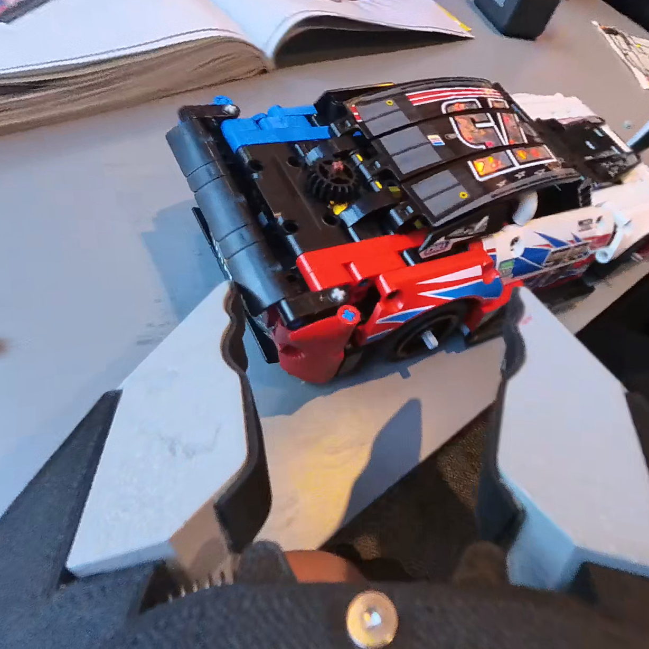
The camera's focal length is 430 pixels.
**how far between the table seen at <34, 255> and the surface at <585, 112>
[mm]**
314 millimeters

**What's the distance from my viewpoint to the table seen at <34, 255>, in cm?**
19.0 centimeters

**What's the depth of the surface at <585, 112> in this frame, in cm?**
25.6 centimeters

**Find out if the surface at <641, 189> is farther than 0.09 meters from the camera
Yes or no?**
yes

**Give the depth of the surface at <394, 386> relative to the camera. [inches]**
7.4 inches

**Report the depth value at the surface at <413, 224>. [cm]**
16.3 centimeters

